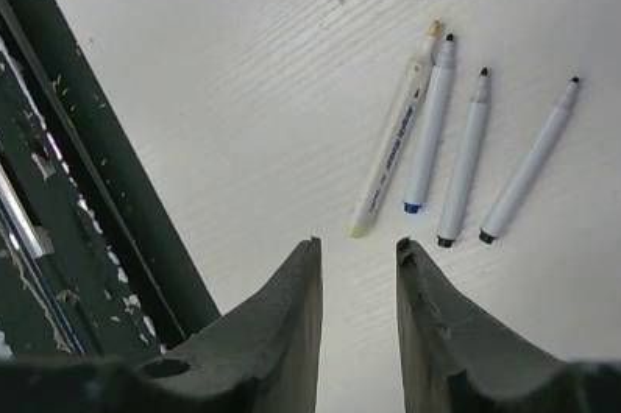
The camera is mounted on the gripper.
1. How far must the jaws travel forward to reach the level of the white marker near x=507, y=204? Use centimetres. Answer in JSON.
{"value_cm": 8.7}
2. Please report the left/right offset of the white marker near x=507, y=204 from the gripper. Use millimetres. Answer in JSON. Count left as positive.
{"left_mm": -67}
